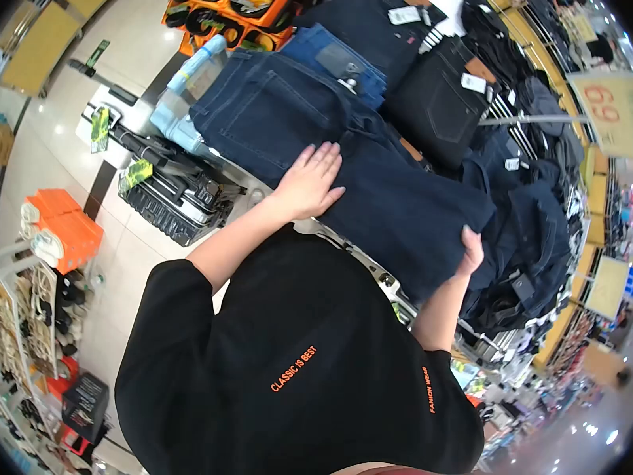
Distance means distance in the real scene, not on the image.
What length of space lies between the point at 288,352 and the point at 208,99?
0.476 metres

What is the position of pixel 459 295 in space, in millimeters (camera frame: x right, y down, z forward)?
(243, 98, 355)

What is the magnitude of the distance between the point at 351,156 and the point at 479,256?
0.976ft

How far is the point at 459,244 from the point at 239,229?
1.096ft

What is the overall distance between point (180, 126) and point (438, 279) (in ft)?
2.748

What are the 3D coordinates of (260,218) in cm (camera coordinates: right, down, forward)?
(-9.3, -3.1, 39.6)

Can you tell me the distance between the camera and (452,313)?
371 millimetres

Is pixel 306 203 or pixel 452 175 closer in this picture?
pixel 306 203

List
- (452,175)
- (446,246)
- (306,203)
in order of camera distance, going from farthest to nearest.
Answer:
(452,175), (306,203), (446,246)

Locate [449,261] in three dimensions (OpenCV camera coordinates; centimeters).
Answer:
(17.5, 3.1, 28.4)

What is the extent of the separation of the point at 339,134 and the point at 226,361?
44.0 cm

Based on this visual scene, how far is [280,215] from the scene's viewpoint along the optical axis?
1.344ft

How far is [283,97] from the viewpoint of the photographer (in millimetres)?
385

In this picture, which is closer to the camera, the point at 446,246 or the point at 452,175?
the point at 446,246

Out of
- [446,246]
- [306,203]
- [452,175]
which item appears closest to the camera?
[446,246]

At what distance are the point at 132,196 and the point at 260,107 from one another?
635 millimetres

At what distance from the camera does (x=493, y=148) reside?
2.089 feet

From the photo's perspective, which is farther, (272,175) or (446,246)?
(272,175)

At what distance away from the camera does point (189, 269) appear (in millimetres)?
323

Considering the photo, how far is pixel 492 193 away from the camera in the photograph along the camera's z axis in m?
0.563

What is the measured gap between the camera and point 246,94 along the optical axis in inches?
15.06

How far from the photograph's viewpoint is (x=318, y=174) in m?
0.449

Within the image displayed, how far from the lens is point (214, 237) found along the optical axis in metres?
0.381
